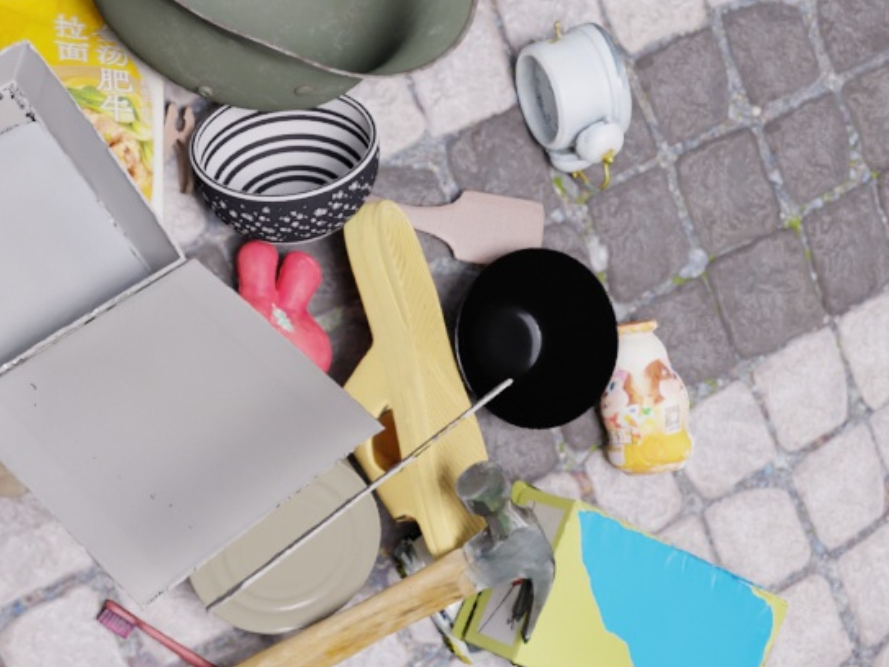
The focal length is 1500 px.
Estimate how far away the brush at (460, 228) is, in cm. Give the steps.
Edges: (409, 226), (543, 207)
Actual span across the line of sight: about 9.5 cm
Span in pixels = sqrt((543 - 409)^2 + (226 - 207)^2) = 135 px
Depth = focal length * actual span / span in pixels = 1500 * 9.5 / 135 = 105.6 cm
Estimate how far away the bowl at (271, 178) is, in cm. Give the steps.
Edges: (188, 162), (379, 162)
Actual span across the line of sight: about 12.4 cm
Span in pixels = 379 - 188 = 191 px
Depth = focal length * actual span / span in pixels = 1500 * 12.4 / 191 = 97.4 cm
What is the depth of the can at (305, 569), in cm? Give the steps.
Edges: (215, 615), (375, 498)
Actual span across the line of sight: about 12.6 cm
Span in pixels = sqrt((375 - 215)^2 + (615 - 498)^2) = 198 px
Depth = focal length * actual span / span in pixels = 1500 * 12.6 / 198 = 95.5 cm
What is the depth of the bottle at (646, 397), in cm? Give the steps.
Edges: (634, 322), (652, 474)
Actual span across the line of sight: about 10.9 cm
Span in pixels = sqrt((652 - 634)^2 + (474 - 322)^2) = 153 px
Depth = focal length * actual span / span in pixels = 1500 * 10.9 / 153 = 106.9 cm
